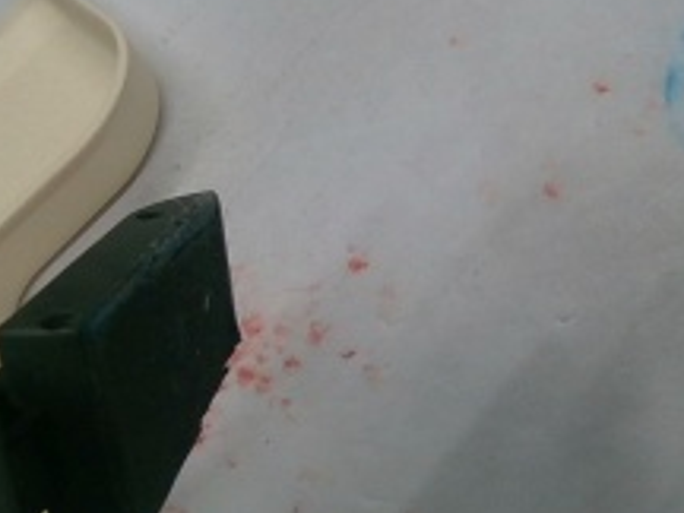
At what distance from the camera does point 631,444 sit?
0.380 ft

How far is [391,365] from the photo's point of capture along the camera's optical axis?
0.462 ft

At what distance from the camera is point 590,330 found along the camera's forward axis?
12.8 centimetres

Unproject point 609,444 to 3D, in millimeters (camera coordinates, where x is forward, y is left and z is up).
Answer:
(117, -48, -34)

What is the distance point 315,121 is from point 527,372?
0.286 ft

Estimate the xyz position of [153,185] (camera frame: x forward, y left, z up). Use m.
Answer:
(0.191, 0.048, 0.018)

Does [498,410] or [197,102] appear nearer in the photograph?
[498,410]

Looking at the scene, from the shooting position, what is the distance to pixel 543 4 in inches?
6.71

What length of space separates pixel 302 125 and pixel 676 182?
0.093m

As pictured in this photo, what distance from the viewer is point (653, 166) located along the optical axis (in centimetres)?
13.9

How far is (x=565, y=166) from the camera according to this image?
14.7 cm

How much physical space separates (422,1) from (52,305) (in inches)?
5.50

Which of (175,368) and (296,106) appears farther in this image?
(296,106)

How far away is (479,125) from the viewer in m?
0.161

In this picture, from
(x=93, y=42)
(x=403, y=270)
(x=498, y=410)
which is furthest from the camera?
(x=93, y=42)

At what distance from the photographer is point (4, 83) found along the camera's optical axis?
232 millimetres

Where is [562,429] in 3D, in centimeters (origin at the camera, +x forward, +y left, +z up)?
(12.2, -4.1, -3.2)

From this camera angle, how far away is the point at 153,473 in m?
0.084

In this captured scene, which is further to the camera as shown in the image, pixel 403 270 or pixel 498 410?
pixel 403 270

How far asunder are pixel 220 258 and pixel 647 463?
8.0 cm

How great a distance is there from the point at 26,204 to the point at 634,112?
5.57 inches

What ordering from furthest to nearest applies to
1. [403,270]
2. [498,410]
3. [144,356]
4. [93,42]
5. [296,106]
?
[93,42]
[296,106]
[403,270]
[498,410]
[144,356]
